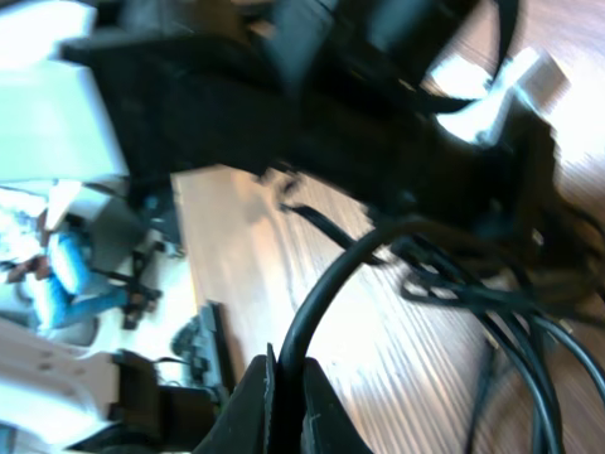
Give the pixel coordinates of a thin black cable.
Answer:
(322, 296)

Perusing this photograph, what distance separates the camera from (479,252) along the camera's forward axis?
8.02 inches

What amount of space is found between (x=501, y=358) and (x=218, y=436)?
27.4 centimetres

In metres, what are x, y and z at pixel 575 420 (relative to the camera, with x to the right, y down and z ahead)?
(0.160, 0.113, 0.244)

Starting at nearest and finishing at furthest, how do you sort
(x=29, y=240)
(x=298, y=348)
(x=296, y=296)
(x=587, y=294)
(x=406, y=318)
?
1. (x=298, y=348)
2. (x=587, y=294)
3. (x=406, y=318)
4. (x=296, y=296)
5. (x=29, y=240)

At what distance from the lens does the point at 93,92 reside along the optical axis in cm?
13.7

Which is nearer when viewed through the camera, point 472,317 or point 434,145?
point 434,145

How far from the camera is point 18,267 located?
2.155 m

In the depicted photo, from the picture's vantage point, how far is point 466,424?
11.17 inches

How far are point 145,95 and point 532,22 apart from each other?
13.94 inches

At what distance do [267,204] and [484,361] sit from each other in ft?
1.085

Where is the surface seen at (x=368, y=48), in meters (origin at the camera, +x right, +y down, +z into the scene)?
(0.027, -0.072, 0.166)

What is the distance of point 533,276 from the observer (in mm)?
222

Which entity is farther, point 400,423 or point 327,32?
point 400,423

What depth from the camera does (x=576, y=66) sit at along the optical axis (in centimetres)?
31.4

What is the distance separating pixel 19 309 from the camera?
7.693ft

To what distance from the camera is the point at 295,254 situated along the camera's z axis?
1.540ft

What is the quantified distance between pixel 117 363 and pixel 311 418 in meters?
0.347
